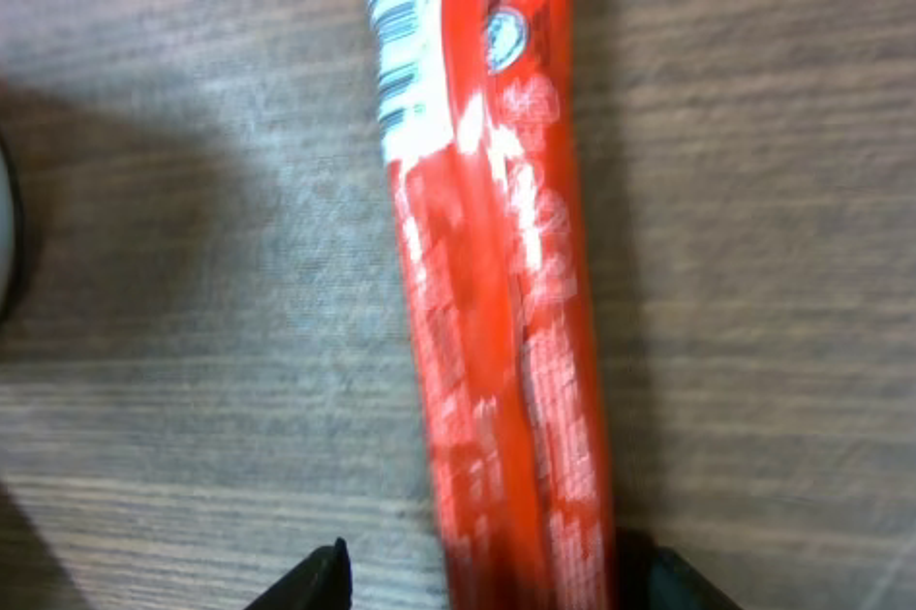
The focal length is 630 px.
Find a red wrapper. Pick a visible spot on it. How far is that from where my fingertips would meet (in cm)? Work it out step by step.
Where the fingertips would meet: pixel (495, 577), depth ≈ 9.5 cm
Red wrapper: pixel (475, 57), depth ≈ 8.6 cm
Ahead = object depth - fingertip depth = 8.6 - 9.5 = -0.9 cm
Right of the fingertips ≈ -0.3 cm
Down from the fingertips ≈ -7.4 cm
Total distance = √(ahead² + right² + down²) = √((-0.9)² + (-0.3)² + (-7.4)²) = 7.5 cm
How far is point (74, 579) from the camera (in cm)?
13.5
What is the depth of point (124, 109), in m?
0.12
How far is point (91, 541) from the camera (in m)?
0.13
